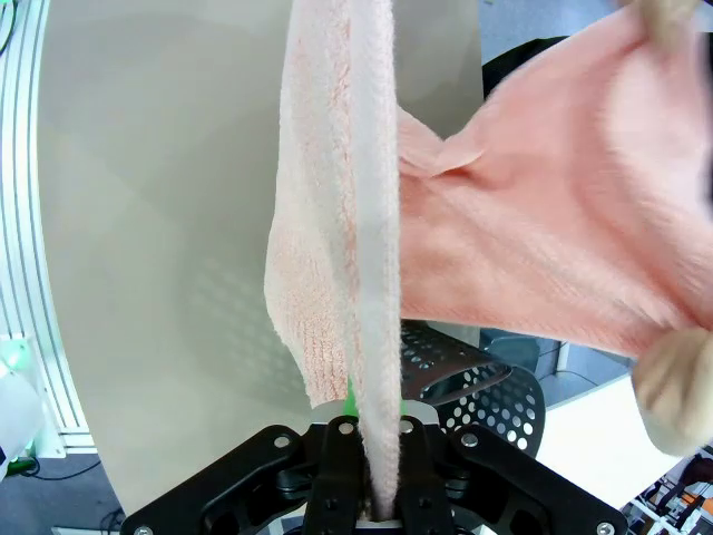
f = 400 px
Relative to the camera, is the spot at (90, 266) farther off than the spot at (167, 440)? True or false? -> False.
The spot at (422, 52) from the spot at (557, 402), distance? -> 69.2 cm.
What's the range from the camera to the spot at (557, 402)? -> 72.8 cm.
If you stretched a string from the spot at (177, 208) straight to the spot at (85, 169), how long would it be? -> 13.0 cm.
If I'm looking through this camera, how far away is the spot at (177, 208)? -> 43.6 cm.
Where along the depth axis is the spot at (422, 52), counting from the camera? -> 48.3 cm.
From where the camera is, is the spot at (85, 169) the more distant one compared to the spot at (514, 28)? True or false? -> False.
